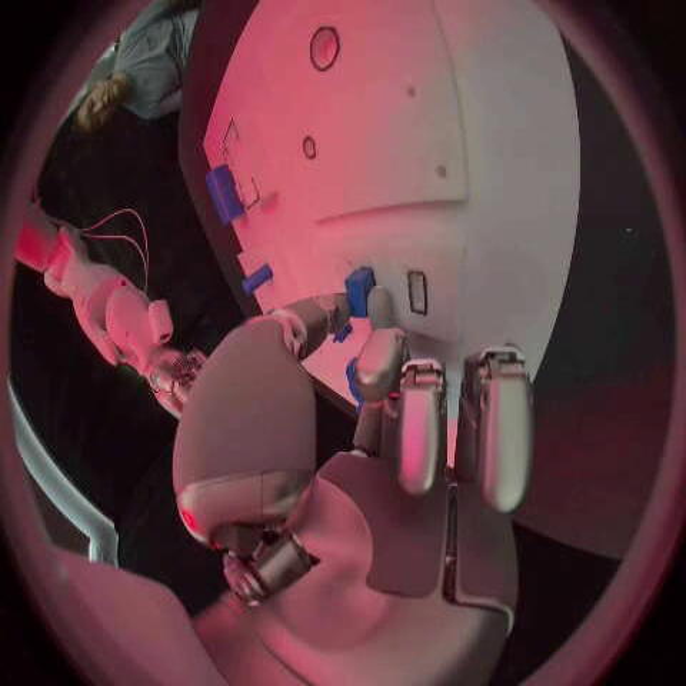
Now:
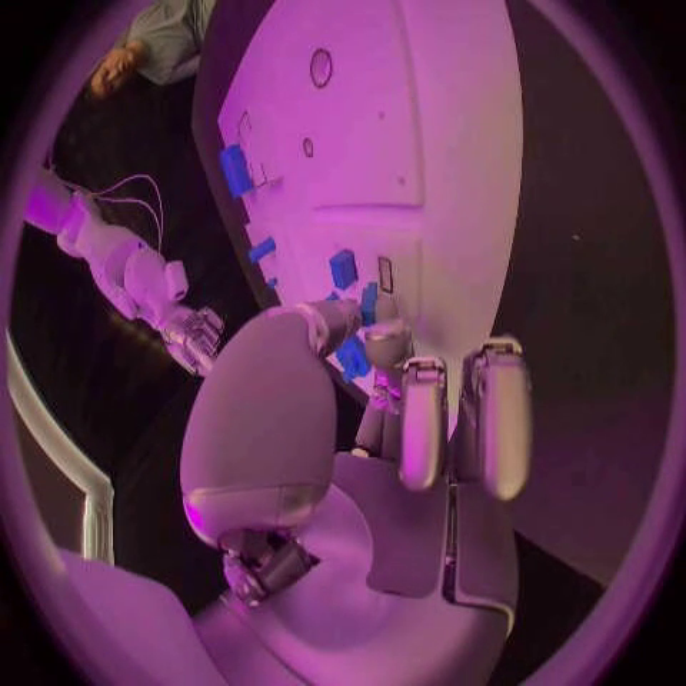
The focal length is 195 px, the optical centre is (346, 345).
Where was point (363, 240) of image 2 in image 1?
[386, 253]
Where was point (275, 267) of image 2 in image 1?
[273, 297]
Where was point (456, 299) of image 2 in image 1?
[508, 313]
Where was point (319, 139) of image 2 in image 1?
[323, 135]
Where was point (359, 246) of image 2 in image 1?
[380, 261]
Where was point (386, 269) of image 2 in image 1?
[419, 285]
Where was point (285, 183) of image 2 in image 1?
[281, 197]
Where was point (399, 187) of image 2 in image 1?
[438, 180]
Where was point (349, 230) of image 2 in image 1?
[367, 242]
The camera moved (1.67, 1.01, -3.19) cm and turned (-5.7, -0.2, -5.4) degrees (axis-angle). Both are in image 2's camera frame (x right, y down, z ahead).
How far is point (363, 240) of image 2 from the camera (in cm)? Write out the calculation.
In image 1: (386, 253)
Lens distortion: too large to triangulate
Depth ≈ 13.9 cm
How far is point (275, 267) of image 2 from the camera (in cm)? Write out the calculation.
In image 1: (273, 297)
Lens distortion: too large to triangulate
Depth ≈ 29.1 cm
